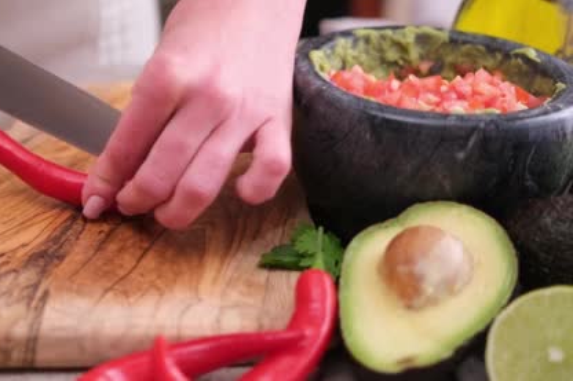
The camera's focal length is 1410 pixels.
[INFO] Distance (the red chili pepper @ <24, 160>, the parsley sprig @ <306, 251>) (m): 0.162
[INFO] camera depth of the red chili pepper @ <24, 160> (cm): 72.0
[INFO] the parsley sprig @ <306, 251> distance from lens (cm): 64.2
